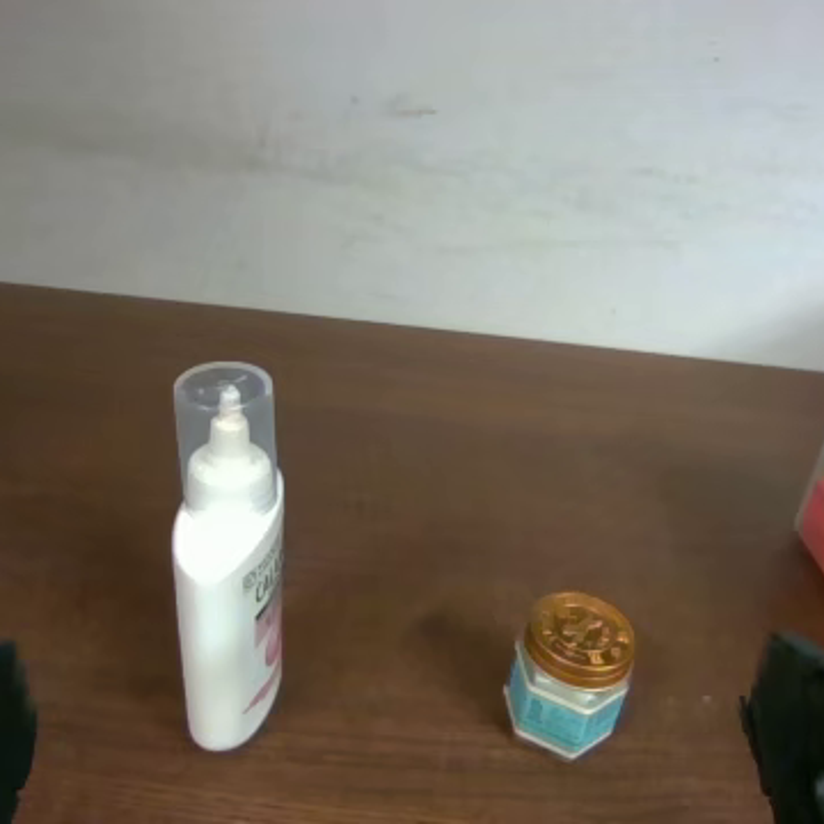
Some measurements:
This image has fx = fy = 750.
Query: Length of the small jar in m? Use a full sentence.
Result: Lengthwise, the small jar comes in at around 0.058 m.
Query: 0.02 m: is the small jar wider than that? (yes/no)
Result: yes
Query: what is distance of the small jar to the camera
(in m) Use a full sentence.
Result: In this image, the depth of the small jar is roughly 0.266 m.
